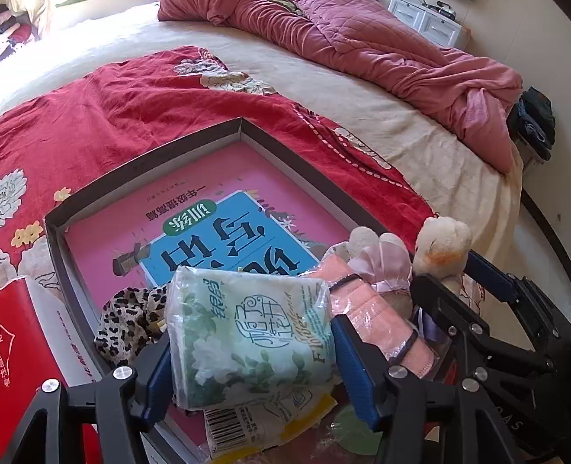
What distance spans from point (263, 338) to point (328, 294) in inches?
1.72

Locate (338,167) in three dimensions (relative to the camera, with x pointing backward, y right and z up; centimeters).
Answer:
(-29.3, 6.1, 7.3)

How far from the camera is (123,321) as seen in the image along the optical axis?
5.35 inches

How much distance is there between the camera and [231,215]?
225mm

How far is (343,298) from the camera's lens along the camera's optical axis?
0.459 ft

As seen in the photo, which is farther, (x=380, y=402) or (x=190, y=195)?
(x=190, y=195)

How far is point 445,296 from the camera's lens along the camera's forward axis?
4.69 inches

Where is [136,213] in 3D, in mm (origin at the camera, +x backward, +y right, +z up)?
(-203, -128, 18)

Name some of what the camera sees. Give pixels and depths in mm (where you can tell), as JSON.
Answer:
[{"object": "red box", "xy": [12, 350]}, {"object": "tissue pack", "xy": [252, 337], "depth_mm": 88}, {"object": "wrapper", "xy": [248, 428], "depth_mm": 92}, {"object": "book cover", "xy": [205, 233], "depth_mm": 209}, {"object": "tray", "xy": [242, 125], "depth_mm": 271}]

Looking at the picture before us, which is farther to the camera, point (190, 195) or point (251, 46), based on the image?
point (251, 46)

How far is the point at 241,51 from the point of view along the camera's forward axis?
0.510 meters

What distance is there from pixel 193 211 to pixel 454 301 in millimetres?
204

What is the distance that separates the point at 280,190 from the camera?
9.98 inches

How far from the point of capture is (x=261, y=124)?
1.021 feet

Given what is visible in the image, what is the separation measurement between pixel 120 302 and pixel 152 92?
297 mm

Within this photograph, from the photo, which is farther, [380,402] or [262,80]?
[262,80]

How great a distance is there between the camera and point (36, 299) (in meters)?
0.085

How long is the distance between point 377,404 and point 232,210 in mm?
194
